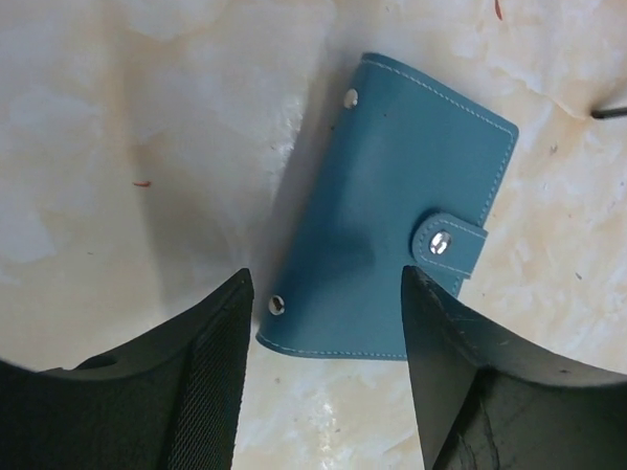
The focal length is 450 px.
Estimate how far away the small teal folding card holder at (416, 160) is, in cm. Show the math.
True size ≈ 10.4 cm
Opposite edges: (344, 357), (446, 87)
Size in pixels = sqrt((446 - 344)^2 + (357 - 87)^2) = 289 px
Distance from the camera = focal length * true size / size in pixels = 450 * 10.4 / 289 = 16.2 cm
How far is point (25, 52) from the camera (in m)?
0.115
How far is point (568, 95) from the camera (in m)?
0.211
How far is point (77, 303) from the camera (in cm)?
13.7
